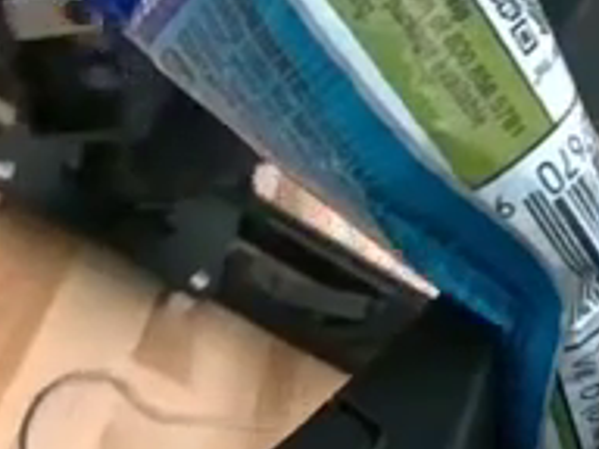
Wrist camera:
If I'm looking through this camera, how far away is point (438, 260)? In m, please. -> 0.090 m
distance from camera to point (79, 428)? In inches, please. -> 18.2 in
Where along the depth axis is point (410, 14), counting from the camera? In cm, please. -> 8.2 cm
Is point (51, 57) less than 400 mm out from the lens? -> Yes
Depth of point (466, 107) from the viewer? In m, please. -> 0.083 m
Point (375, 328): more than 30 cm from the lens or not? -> Yes
